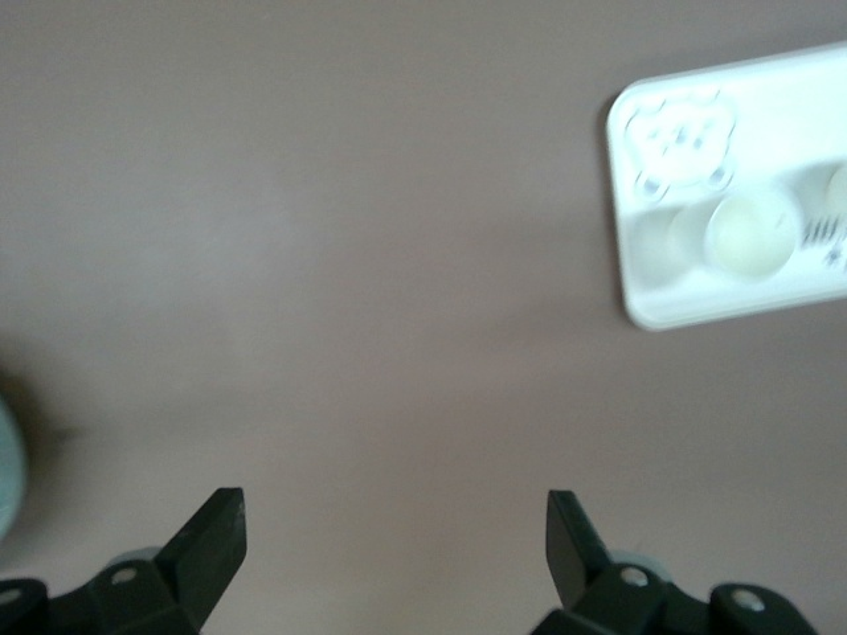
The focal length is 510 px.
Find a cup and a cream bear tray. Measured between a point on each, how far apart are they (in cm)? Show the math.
Cup: pixel (743, 234), depth: about 43.5 cm
Cream bear tray: pixel (728, 155), depth: about 46.8 cm
Gap across the image: about 7.9 cm
Depth gap = 46.8 - 43.5 = 3.3 cm
Straight-line distance = sqrt(gap across the image^2 + depth gap^2) = sqrt(7.9^2 + 3.3^2) = 8.6 cm
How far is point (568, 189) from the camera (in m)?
0.472
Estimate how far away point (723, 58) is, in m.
0.455
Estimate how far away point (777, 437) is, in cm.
52.3
